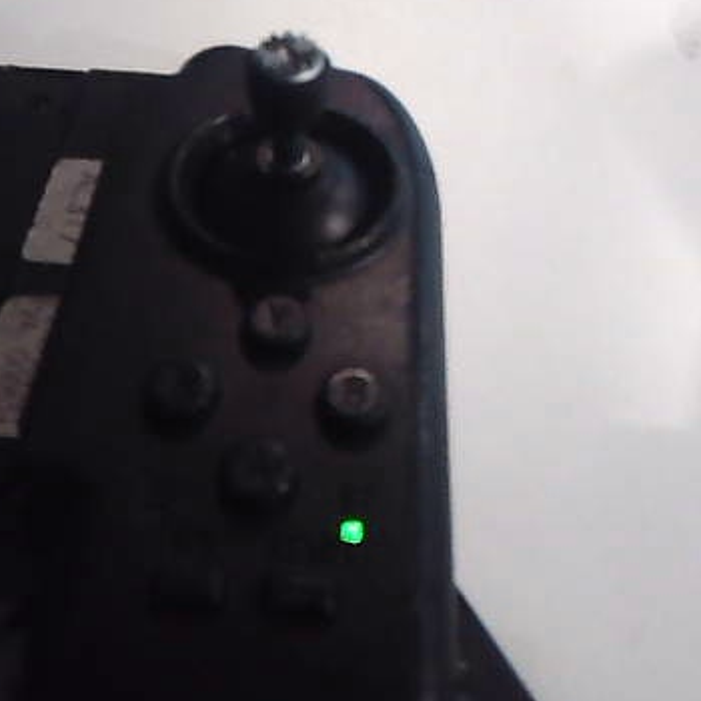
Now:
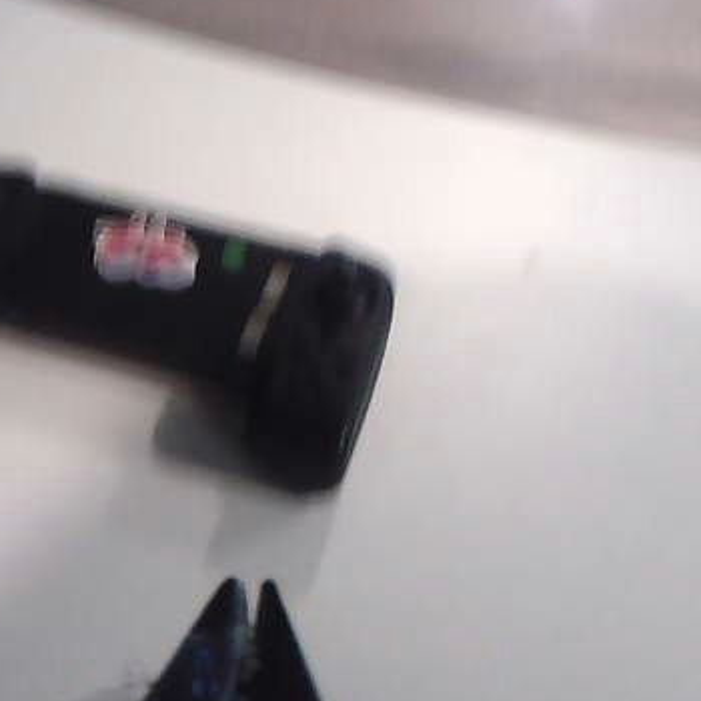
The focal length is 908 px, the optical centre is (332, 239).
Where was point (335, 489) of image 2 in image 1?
out of view
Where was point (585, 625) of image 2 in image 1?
out of view
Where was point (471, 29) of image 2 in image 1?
out of view
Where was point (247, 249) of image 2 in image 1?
out of view
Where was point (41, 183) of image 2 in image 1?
out of view
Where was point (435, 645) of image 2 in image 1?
out of view
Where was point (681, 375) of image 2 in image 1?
out of view
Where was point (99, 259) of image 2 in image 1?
out of view
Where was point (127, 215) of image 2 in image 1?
out of view
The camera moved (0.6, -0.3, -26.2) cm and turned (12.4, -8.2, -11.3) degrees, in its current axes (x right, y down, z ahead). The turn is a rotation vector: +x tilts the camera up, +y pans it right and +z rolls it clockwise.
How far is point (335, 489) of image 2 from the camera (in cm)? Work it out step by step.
Match in image 1: out of view, so can't triangulate
Depth ~ 35.6 cm
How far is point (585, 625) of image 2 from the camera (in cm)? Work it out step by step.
Match in image 1: out of view, so can't triangulate
Depth ~ 32.4 cm
